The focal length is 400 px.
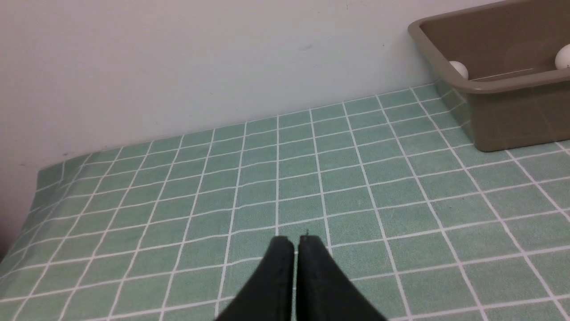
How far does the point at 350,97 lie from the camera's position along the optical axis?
588mm

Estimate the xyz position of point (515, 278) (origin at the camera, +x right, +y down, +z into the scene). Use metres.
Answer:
(0.164, 0.081, 0.291)

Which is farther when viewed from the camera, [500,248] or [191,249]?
[191,249]

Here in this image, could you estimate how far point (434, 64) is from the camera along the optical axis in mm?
412

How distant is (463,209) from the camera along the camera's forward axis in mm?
358

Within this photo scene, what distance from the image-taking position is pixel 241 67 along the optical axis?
558 millimetres

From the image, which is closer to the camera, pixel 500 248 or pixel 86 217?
pixel 500 248

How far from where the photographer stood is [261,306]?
0.257 ft

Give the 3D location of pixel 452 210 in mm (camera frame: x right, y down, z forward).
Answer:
(148, 40, 359)

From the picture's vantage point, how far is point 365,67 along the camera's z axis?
22.18 inches

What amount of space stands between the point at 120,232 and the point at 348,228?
243mm

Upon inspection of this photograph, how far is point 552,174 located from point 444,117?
0.484ft

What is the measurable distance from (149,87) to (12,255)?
26.7 centimetres

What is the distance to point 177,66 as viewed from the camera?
1.816 feet

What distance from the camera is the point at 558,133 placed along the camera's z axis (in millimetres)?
398

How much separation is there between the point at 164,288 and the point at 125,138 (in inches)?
12.98

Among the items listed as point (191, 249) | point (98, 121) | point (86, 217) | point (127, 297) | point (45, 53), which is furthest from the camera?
point (98, 121)
